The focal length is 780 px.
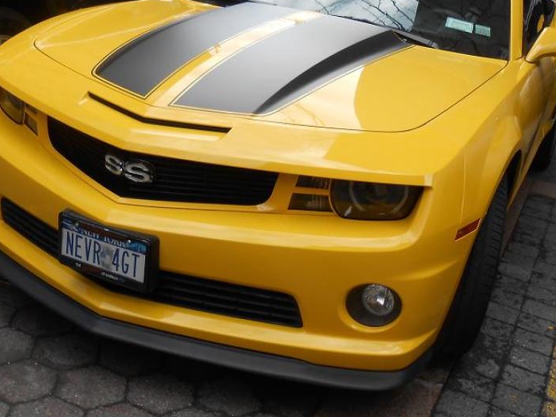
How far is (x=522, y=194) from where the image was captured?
5.08 meters

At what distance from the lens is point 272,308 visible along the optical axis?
2493mm

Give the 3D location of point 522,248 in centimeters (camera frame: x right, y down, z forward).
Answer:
(134, 22, 432)

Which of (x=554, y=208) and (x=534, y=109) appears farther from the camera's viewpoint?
(x=554, y=208)

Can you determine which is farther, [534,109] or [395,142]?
[534,109]

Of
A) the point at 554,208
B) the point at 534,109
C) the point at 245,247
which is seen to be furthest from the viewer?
the point at 554,208

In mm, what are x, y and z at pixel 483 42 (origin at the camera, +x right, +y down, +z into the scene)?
(932, -753, 3524)

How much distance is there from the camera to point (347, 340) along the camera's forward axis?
2471mm

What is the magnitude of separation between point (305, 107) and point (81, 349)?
118 centimetres

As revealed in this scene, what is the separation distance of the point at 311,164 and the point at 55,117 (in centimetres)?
90

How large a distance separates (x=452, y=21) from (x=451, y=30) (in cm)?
7

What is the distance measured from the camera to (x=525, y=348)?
3.27 meters

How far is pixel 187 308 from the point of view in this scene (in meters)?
2.53

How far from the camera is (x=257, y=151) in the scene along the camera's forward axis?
237 cm

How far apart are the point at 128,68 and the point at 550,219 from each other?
306 centimetres

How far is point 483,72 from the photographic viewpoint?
3.21m

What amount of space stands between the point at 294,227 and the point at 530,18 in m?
2.29

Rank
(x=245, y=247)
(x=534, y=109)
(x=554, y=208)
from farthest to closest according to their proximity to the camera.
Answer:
(x=554, y=208) > (x=534, y=109) > (x=245, y=247)

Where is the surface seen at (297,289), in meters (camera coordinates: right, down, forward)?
(0.06, 0.24, 2.40)

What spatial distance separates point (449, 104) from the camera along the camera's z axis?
2759 millimetres

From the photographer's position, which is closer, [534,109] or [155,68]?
[155,68]

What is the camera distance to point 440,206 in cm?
237

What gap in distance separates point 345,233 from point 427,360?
1.97ft
